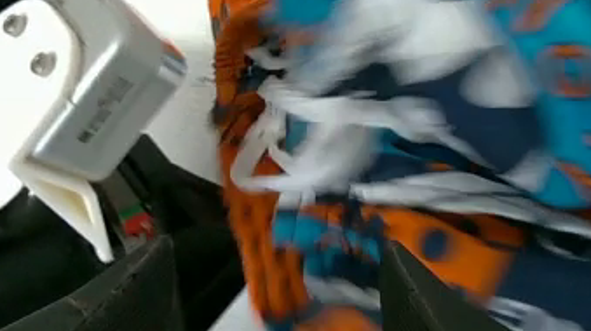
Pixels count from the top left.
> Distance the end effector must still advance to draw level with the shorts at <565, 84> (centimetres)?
approx. 7.3 cm
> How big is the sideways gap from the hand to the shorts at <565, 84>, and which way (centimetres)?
right by 8.6 cm
